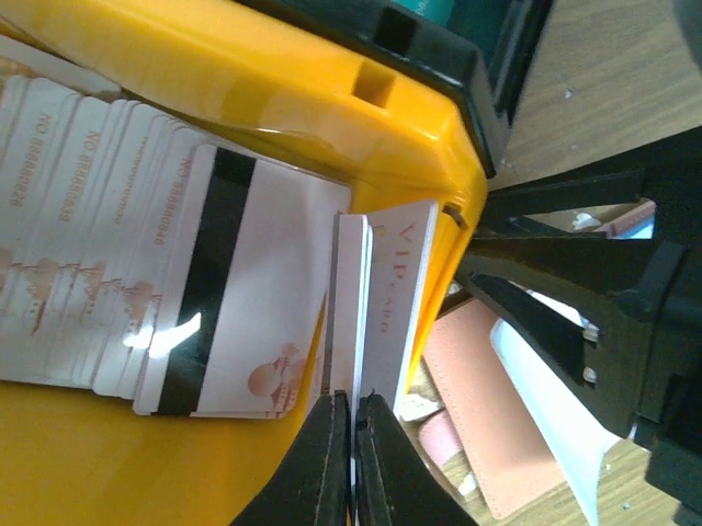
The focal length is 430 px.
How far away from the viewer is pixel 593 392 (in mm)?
123

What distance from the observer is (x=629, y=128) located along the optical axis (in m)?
0.185

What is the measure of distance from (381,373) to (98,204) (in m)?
0.093

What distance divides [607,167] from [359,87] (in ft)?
0.296

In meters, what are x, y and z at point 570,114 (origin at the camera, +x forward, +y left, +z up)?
(0.177, -0.092, 0.064)

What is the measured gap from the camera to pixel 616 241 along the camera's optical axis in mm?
102

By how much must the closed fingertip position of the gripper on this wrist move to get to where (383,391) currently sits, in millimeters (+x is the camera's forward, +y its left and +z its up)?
(16, -8, 2)

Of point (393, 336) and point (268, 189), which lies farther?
point (268, 189)

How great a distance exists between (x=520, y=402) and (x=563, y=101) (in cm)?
13.2

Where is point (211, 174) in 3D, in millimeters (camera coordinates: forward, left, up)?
(130, 42, 28)

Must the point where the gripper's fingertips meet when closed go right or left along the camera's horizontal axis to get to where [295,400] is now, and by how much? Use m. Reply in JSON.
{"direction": "left", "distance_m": 0.020}

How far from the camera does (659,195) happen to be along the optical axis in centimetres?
12.1

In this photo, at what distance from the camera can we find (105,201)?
123mm

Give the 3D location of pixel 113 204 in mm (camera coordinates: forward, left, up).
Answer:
(124, 68, 18)

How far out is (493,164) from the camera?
11.8 centimetres

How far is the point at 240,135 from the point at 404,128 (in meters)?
0.070

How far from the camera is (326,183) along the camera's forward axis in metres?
0.144

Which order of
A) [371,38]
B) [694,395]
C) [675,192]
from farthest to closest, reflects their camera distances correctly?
[675,192] → [694,395] → [371,38]

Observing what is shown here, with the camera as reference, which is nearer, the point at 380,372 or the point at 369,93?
the point at 369,93

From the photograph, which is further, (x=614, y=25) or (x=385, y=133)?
(x=614, y=25)

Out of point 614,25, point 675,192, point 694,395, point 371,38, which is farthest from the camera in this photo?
point 614,25

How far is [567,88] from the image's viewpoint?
175 millimetres

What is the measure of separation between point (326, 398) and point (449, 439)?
0.399 ft

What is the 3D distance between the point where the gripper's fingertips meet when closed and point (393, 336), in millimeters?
25

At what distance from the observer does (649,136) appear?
0.188 meters

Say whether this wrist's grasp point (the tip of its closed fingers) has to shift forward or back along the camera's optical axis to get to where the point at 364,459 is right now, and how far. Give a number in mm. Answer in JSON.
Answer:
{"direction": "back", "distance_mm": 27}

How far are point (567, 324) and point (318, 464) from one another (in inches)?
4.32
